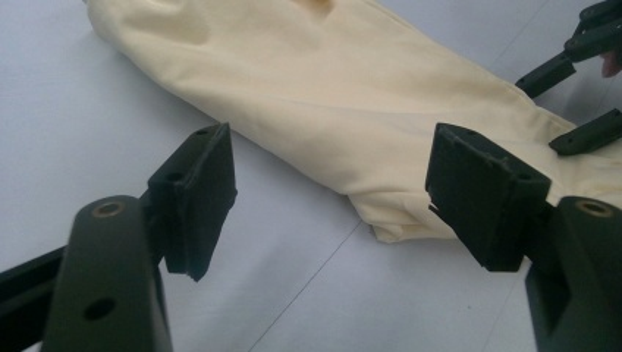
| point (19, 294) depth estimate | 6.5 centimetres |
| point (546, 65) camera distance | 23.3 centimetres |
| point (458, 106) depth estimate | 22.8 centimetres |
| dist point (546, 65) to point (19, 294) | 30.7 centimetres |
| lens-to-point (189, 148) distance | 9.2 centimetres |
